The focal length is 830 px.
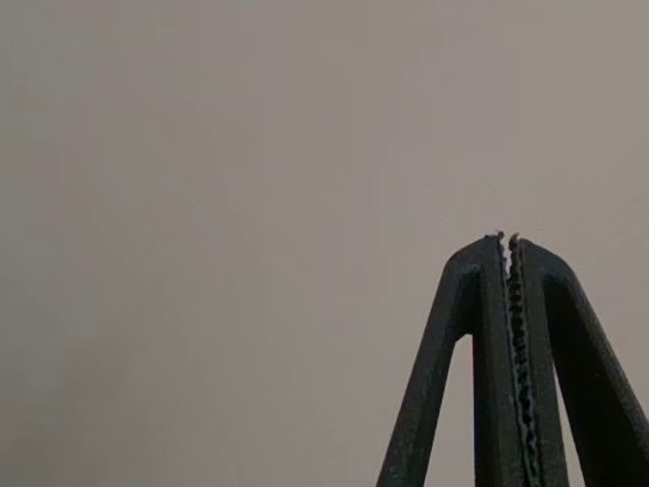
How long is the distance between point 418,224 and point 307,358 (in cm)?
12.3

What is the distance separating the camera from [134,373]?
1.737 feet

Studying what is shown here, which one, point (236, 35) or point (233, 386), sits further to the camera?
point (233, 386)

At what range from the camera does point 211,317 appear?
0.49m

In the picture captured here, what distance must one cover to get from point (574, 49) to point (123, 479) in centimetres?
43.7

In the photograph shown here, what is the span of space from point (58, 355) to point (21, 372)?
0.03 m

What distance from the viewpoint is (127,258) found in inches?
18.47

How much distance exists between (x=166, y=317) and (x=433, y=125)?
0.655ft

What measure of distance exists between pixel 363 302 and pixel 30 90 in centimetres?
20.2

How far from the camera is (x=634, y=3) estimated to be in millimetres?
358

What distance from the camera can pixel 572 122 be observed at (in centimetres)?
39.6

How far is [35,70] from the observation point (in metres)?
0.40

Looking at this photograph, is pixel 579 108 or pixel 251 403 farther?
pixel 251 403

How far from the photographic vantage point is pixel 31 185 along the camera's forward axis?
0.44 m

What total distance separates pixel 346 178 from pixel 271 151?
0.130ft

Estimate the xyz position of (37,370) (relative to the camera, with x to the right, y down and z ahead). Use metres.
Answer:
(-0.180, 0.081, 0.537)

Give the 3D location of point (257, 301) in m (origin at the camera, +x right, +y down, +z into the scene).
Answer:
(-0.039, 0.034, 0.480)

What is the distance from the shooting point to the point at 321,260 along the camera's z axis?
458 millimetres

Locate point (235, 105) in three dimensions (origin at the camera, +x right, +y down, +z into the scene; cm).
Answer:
(-4.2, -6.4, 40.4)

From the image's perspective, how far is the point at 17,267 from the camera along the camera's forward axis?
1.583 feet
